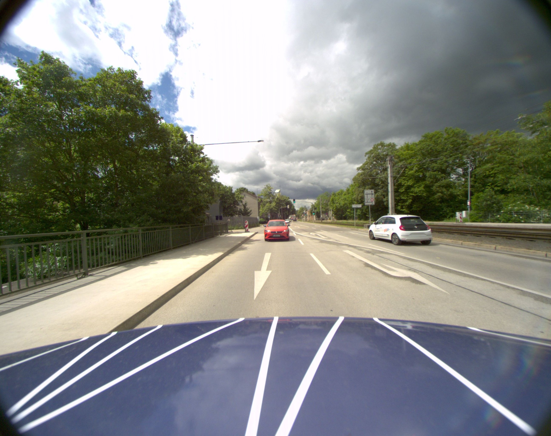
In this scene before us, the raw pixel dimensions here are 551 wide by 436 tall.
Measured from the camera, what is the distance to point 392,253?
8.28 m

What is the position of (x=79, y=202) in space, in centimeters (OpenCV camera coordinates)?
(-964, -86, 946)

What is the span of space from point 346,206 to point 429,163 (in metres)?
35.0

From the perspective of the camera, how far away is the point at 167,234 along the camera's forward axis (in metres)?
9.07

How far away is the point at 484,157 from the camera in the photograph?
109 ft

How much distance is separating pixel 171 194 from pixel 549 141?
3360 centimetres

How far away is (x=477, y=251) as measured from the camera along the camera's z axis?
829cm

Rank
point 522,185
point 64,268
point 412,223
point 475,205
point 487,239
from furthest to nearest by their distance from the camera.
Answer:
point 475,205 > point 522,185 > point 487,239 > point 412,223 > point 64,268

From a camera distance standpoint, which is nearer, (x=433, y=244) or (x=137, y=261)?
(x=137, y=261)

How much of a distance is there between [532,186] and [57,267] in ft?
114

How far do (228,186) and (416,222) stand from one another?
5418 centimetres

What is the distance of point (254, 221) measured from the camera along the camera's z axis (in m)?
36.3

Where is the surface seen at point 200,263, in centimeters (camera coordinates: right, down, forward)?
(-269, 153, 684)

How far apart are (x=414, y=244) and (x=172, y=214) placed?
11.9 m

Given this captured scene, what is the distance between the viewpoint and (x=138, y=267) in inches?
256

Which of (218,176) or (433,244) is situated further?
(218,176)

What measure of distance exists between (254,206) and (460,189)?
55098 millimetres

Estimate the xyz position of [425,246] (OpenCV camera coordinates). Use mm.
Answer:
(6310, 1099, 8177)

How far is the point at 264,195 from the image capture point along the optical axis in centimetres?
6761

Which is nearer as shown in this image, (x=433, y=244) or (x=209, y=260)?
(x=209, y=260)

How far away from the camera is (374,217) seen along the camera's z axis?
157 feet

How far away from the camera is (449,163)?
36.1 m

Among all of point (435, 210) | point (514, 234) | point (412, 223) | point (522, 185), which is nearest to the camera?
point (412, 223)
